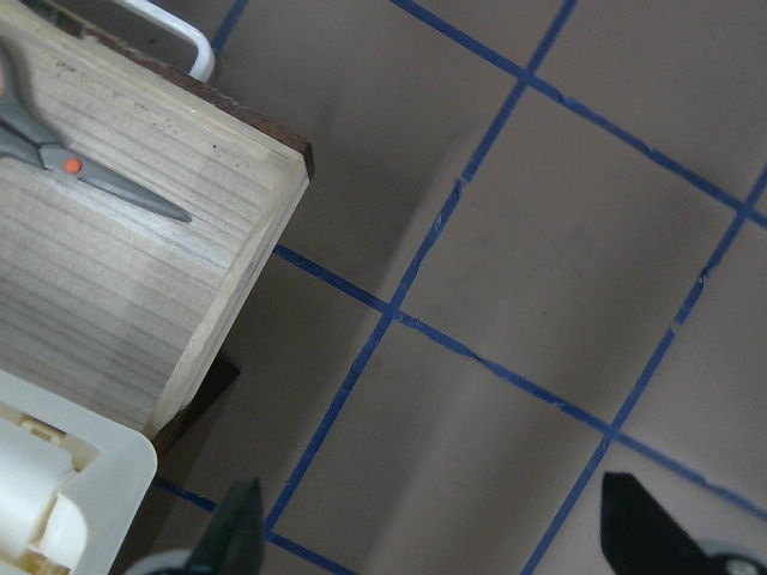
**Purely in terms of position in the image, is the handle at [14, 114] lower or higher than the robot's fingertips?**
Higher.

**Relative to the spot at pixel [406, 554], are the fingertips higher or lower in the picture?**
Higher.

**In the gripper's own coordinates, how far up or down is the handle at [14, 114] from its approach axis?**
Up by 147mm.

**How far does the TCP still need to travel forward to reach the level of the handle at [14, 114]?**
217mm.

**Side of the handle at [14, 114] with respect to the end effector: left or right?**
Left.

